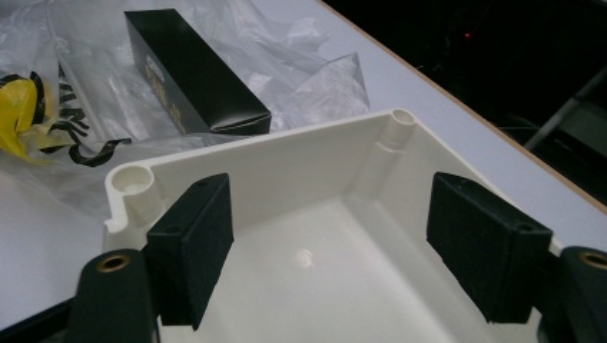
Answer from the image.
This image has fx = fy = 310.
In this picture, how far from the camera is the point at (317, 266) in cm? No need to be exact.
21cm
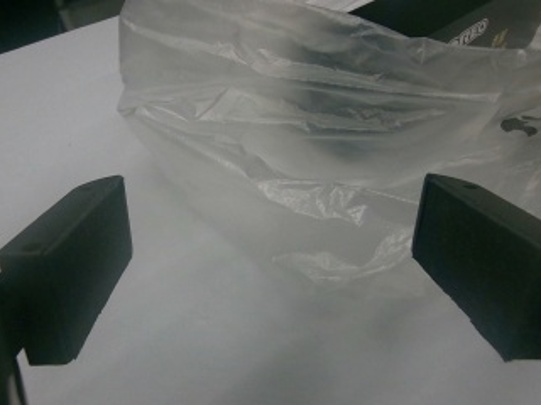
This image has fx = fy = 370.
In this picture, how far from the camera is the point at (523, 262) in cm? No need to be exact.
7cm
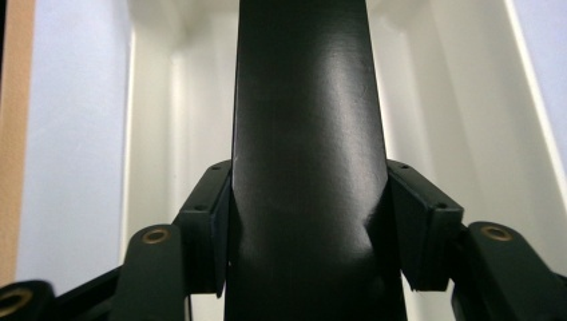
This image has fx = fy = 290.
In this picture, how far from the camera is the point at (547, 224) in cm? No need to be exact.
13cm
